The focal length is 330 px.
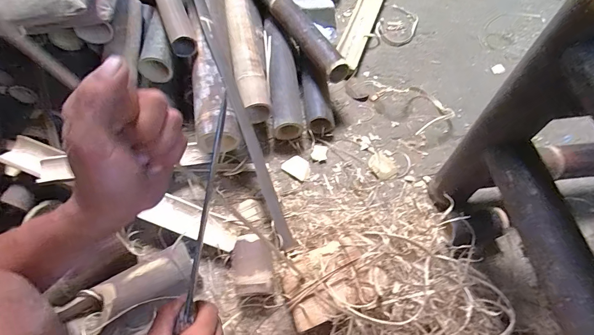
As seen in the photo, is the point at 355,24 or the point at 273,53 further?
the point at 355,24

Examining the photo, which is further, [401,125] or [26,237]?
[401,125]

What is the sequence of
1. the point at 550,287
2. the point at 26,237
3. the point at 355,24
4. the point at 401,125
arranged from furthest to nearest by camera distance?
the point at 355,24 > the point at 401,125 > the point at 550,287 > the point at 26,237

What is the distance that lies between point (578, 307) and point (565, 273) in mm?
35

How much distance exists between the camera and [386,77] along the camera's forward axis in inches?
32.56

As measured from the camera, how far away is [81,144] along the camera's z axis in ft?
0.707

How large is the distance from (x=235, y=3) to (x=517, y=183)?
676mm

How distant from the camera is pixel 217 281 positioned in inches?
23.12

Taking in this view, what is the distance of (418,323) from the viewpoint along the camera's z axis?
514 mm

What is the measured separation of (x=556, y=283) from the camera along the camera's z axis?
0.370 meters

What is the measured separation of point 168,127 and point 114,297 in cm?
40.1

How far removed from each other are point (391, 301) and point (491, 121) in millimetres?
304

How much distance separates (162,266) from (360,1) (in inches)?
33.19

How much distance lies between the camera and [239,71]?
2.281 ft

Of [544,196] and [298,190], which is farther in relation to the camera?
[298,190]

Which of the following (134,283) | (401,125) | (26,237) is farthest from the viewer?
(401,125)

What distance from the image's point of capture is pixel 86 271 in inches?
21.20

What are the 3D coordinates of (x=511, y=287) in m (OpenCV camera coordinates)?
(0.373, 0.208, 0.572)

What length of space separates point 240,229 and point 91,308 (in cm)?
27.7

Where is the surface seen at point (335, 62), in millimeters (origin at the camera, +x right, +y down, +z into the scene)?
(78, -210, 660)

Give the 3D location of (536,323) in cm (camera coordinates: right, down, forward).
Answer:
(39.0, 25.4, 53.5)

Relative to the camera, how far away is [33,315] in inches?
7.12

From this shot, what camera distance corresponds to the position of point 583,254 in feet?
1.181
